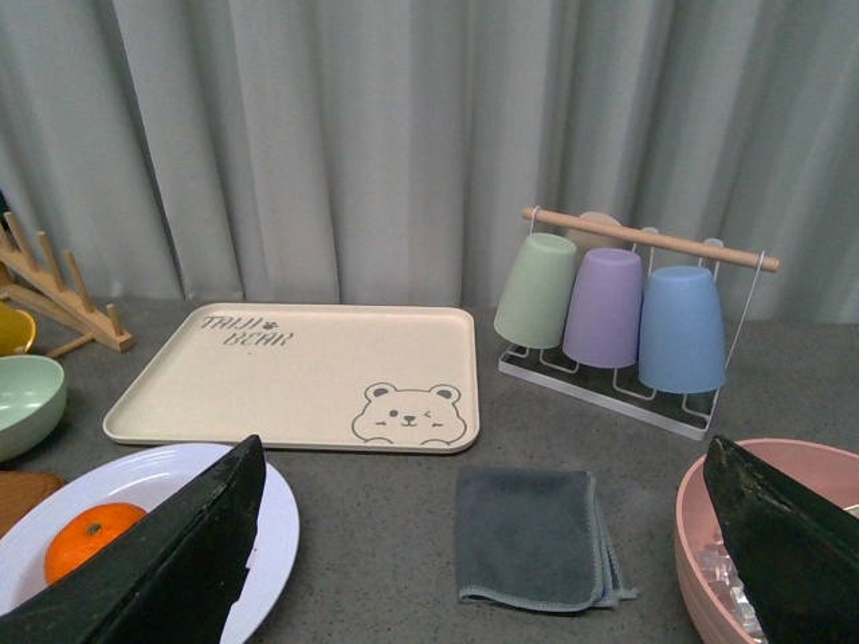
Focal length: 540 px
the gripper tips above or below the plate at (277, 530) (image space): Above.
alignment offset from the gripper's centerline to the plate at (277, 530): Left: 13 centimeters / down: 27 centimeters.
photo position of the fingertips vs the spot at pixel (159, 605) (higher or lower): Higher.
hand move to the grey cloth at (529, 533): Right: 7 centimeters / down: 29 centimeters / forward: 21 centimeters.
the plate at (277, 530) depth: 41 centimeters.
